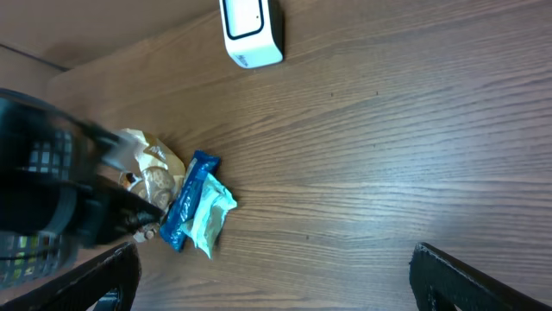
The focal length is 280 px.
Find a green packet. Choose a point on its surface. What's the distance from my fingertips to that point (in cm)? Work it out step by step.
Where the fingertips would meet: pixel (272, 257), depth ~ 9.5 cm
Green packet: pixel (202, 228), depth ~ 45.3 cm
Ahead = object depth - fingertip depth = 45.3 - 9.5 = 35.8 cm
Right of the fingertips ~ -11.5 cm
Down from the fingertips ~ 8.5 cm
Distance = sqrt(ahead**2 + right**2 + down**2) = sqrt(35.8**2 + (-11.5)**2 + 8.5**2) = 38.6 cm
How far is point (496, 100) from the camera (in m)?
0.333
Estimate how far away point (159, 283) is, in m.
0.545
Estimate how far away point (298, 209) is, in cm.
43.2
